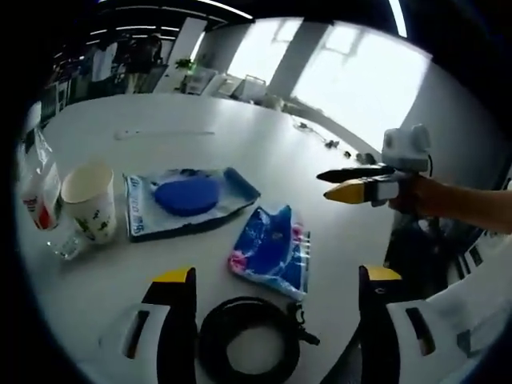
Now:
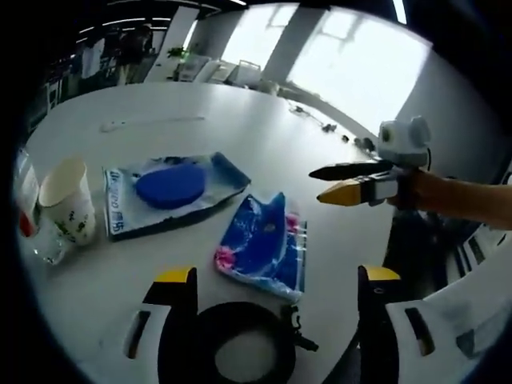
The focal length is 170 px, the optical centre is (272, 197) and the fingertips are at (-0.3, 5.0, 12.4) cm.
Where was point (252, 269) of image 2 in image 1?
[262, 270]
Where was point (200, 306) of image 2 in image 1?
[202, 304]
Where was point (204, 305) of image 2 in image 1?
[216, 301]
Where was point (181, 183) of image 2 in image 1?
[196, 193]
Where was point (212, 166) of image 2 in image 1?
[224, 180]
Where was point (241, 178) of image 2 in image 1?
[251, 191]
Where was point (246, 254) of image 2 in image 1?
[256, 257]
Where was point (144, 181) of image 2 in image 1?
[162, 189]
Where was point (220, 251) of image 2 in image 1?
[233, 255]
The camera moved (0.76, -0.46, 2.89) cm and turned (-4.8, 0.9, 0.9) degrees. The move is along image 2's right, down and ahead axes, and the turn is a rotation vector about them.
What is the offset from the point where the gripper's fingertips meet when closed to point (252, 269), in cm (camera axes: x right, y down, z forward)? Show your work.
Same point in image 1: (262, 270)
Lens distortion: small
Without the rotation = (262, 270) rotated by (4.8, -0.9, -0.9) degrees = (261, 254)
Disparity in y = 254 - 269 = -15 px
Pixels from centre = 254 - 197 = 57 px
Depth = (focal length × move down - pixels from centre × move ahead) / disparity = (170 × (-0.46) - 57 × 2.89) / (-15) = (-78.2 - 164.73) / (-15) = -242.93 / (-15) = 16.2 cm
Right of the camera ≈ -2.0 cm
Down from the camera ≈ 7.3 cm
From the fingertips = (right, down, depth) - fingertips = (-2.0, 7.3, 16.2) - (-0.3, 5.0, 12.4) = (-1.7, 2.3, 3.8) cm
Between the fingers? no
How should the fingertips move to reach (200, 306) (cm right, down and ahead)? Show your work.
Same point in image 1: (202, 304)
Lens distortion: too large to triangulate
Estimated depth ≈ 13.1 cm
Right of the camera ≈ -7.1 cm
Down from the camera ≈ 10.6 cm
From the fingertips = (right, down, depth) - fingertips = (-7.1, 10.6, 13.1) - (-0.3, 5.0, 12.4) = (-6.8, 5.6, 0.7) cm
Between the fingers? no
